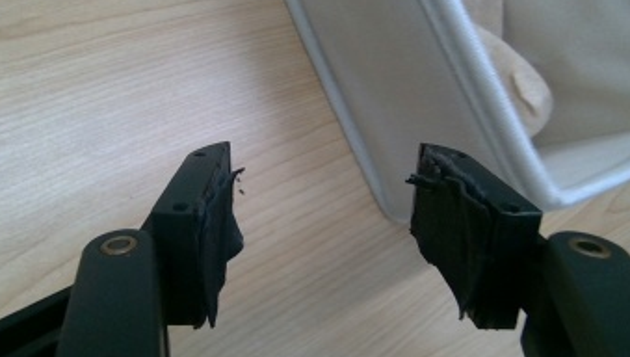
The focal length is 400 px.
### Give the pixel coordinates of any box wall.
column 374, row 66

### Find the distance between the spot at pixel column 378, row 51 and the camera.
16.9 cm.

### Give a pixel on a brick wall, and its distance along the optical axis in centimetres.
I don't see a brick wall.

